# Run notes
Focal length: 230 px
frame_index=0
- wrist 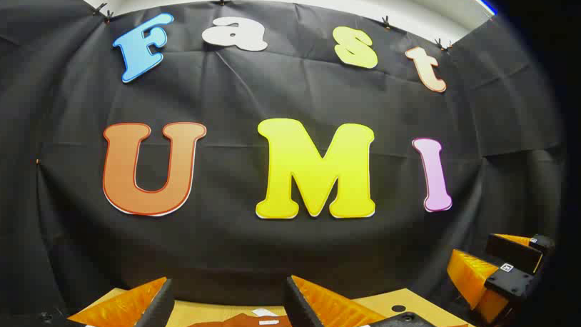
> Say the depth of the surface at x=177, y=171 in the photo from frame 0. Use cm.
58.0 cm.
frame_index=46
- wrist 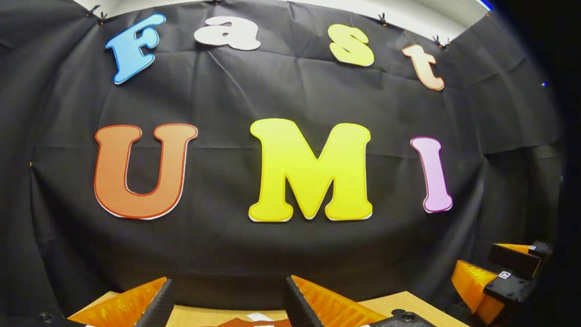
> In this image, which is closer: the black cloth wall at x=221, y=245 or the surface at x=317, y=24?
The black cloth wall at x=221, y=245.
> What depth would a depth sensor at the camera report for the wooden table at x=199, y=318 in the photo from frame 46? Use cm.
48.9 cm.
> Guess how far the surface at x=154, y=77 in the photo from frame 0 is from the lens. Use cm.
61.7 cm.
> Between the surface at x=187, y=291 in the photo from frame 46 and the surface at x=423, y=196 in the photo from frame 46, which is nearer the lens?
The surface at x=187, y=291 in the photo from frame 46.
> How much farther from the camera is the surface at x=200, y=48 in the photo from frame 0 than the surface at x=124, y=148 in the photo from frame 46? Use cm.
13.3 cm.
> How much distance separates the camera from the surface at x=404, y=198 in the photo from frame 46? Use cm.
68.1 cm.
